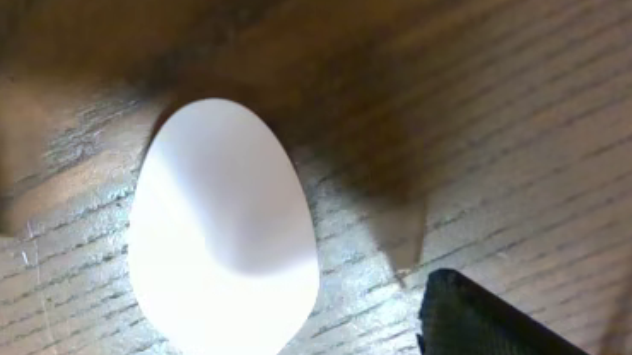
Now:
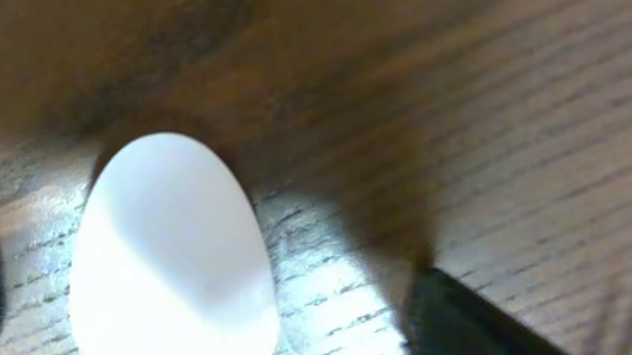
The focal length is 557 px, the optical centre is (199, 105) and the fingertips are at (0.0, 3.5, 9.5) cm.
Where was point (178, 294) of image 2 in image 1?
[224, 253]
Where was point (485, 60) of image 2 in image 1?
[509, 24]
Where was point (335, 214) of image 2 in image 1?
[368, 173]
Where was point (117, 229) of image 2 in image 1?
[170, 192]
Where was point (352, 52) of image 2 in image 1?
[384, 19]
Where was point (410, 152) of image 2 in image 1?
[439, 113]
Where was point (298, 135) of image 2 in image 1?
[334, 99]
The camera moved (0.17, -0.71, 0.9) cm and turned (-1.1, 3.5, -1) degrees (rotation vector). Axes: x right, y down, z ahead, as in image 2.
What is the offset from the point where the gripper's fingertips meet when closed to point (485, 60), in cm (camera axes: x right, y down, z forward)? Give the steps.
Match in image 1: (509, 24)
Lens distortion: small
With the camera's turn undone = (509, 24) rotated by (1.1, -3.5, 1) degrees = (468, 21)
Disparity in y = 21 − 60 = -39 px
Pixels from centre = 21 − 105 = -84 px
Depth = (focal length × move down − pixels from centre × move ahead) ÷ disparity = (557 × (-0.71) − (-84) × 0.9) ÷ (-39) = (-395.47 − (-75.6)) ÷ (-39) = -319.87 ÷ (-39) = 8.2 cm
Right of the camera = (x − centre x) × depth ÷ focal length = (485 − 199) × 8.2 ÷ 557 = 4.2 cm
Down from the camera = (y − centre y) × depth ÷ focal length = (60 − 105) × 8.2 ÷ 557 = -0.7 cm
Offset = (right, down, depth) − fingertips = (4.2, -0.7, 8.2) − (0.0, 3.5, 9.5) = (4.2, -4.2, -1.3) cm
Is that point where the fingertips would close? no
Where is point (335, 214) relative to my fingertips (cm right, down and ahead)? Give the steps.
Match in image 1: (368, 173)
Lens distortion: small
With the camera's turn undone = (368, 173) rotated by (1.1, -3.5, 1) degrees = (330, 164)
Disparity in y = 164 − 214 = -50 px
Pixels from centre = 164 − 105 = 59 px
Depth = (focal length × move down − pixels from centre × move ahead) ÷ disparity = (557 × (-0.71) − 59 × 0.9) ÷ (-50) = (-395.47 − 53.1) ÷ (-50) = -448.57 ÷ (-50) = 9.0 cm
Right of the camera = (x − centre x) × depth ÷ focal length = (335 − 199) × 9.0 ÷ 557 = 2.2 cm
Down from the camera = (y − centre y) × depth ÷ focal length = (214 − 105) × 9.0 ÷ 557 = 1.8 cm
Offset = (right, down, depth) − fingertips = (2.2, 1.8, 9.0) − (0.0, 3.5, 9.5) = (2.2, -1.7, -0.5) cm
Is that point where the fingertips would close? maybe
